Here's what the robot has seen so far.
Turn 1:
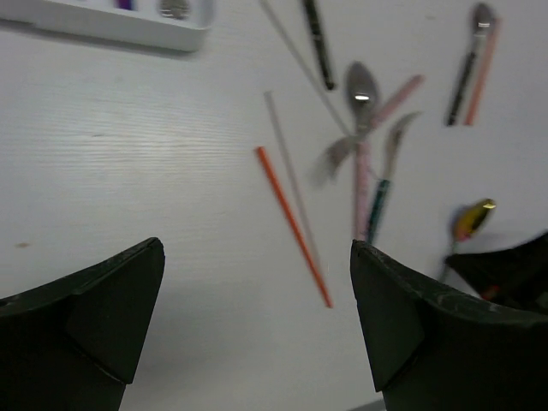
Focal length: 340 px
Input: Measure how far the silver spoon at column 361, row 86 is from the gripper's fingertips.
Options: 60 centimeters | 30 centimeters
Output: 30 centimeters
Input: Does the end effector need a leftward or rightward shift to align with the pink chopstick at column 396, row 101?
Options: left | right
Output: right
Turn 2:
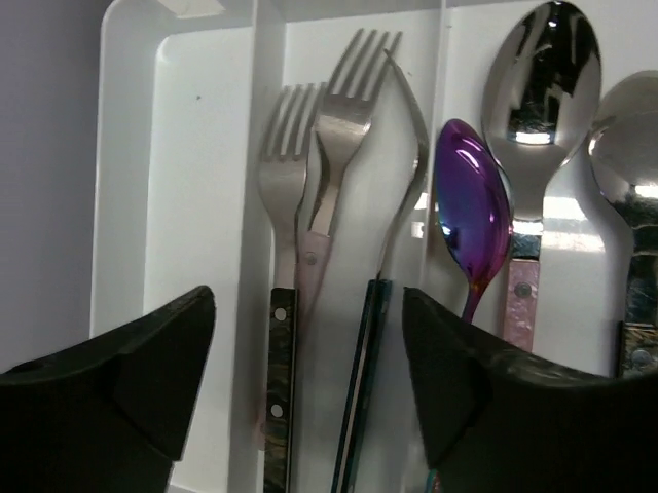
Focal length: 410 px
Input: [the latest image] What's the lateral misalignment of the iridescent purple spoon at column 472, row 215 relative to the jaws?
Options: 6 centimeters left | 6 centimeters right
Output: 6 centimeters right
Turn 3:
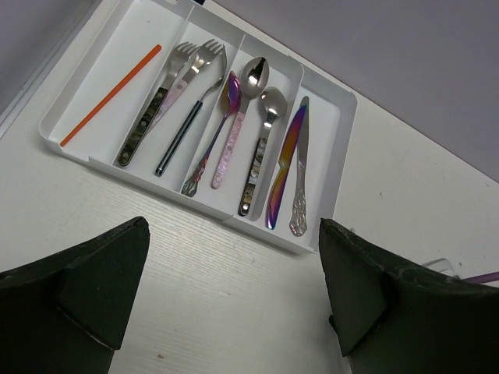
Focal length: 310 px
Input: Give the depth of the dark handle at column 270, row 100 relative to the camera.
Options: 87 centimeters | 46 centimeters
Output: 46 centimeters
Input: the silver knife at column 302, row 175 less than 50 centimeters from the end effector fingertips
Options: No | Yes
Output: Yes
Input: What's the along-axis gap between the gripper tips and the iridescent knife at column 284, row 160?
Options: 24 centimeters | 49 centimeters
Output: 24 centimeters
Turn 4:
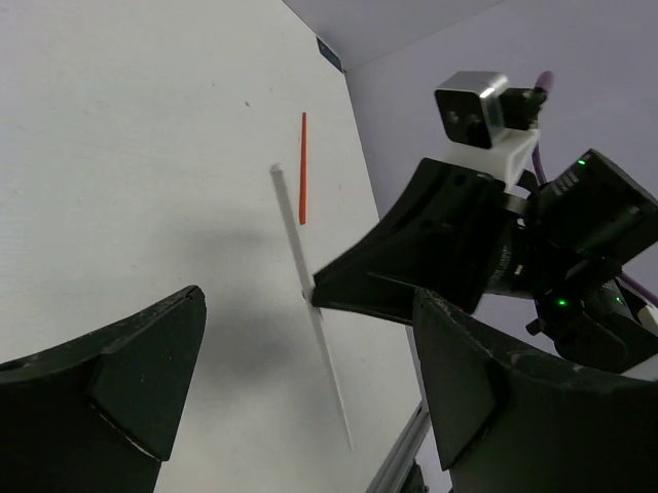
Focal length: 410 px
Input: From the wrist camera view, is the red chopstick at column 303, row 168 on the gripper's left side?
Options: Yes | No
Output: Yes
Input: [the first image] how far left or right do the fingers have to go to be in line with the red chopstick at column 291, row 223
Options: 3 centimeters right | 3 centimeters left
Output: 3 centimeters right
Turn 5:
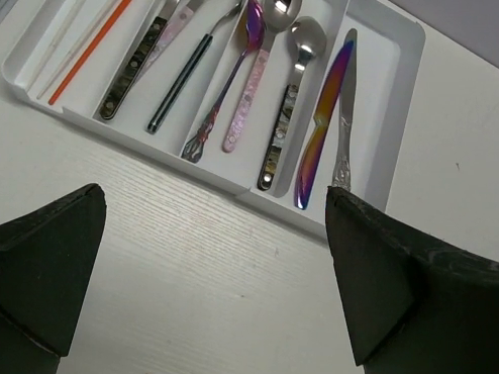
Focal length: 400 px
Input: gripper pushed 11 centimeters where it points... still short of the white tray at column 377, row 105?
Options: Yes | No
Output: Yes
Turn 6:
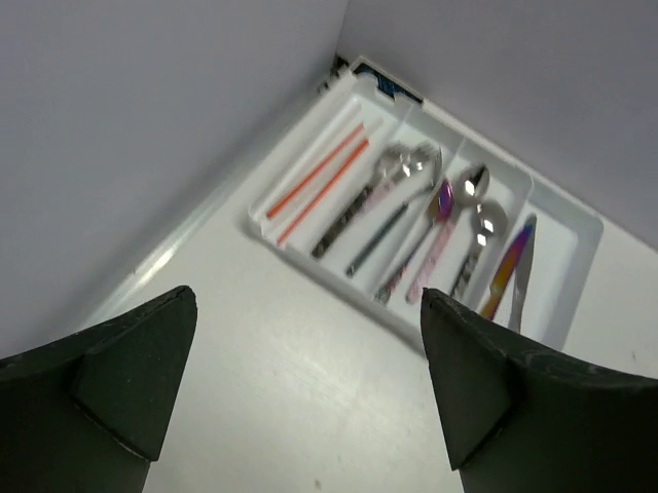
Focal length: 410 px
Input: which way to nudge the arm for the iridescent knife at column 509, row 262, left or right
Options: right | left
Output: right
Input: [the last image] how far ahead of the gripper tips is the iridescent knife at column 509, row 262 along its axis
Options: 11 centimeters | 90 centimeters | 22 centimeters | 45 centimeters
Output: 22 centimeters
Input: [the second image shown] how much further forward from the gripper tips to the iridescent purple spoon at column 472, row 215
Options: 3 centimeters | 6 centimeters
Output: 3 centimeters
